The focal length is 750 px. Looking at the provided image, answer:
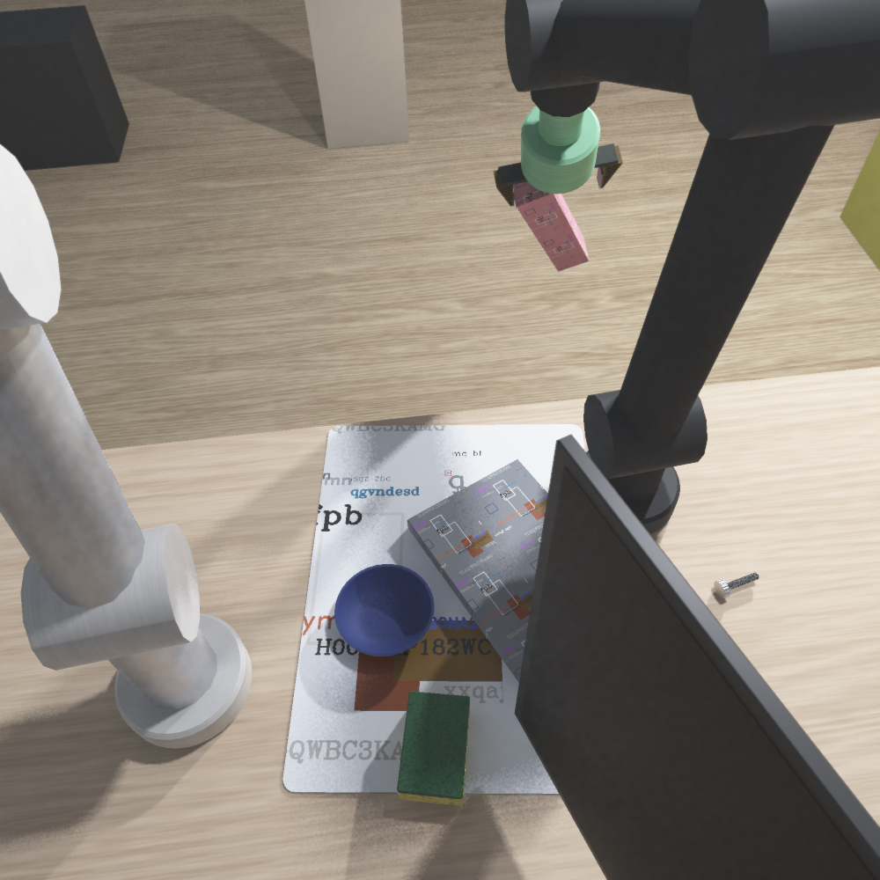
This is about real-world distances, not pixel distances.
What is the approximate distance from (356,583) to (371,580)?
0.02 meters

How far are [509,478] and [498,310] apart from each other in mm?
1413

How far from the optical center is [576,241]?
0.99 meters

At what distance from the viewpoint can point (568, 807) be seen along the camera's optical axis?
0.57 m

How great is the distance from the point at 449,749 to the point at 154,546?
31.2 cm

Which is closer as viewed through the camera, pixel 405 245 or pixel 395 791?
pixel 395 791

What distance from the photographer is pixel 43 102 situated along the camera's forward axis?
2.54 meters

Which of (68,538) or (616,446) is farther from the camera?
(616,446)

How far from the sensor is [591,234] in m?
2.41

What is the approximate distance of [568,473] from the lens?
1.087 ft

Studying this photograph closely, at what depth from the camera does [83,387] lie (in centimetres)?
205.6

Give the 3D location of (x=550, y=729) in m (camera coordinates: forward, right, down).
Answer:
(0.530, 0.078, 0.205)

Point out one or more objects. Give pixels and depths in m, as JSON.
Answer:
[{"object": "box", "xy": [552, 225], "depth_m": 0.940}, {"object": "bowl", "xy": [384, 610], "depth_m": 0.775}]

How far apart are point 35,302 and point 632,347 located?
6.106 ft

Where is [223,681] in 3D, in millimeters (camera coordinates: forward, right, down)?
(704, -204, 227)

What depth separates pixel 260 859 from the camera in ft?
2.11

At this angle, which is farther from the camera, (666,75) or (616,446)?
(616,446)

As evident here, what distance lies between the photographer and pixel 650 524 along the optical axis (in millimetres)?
802
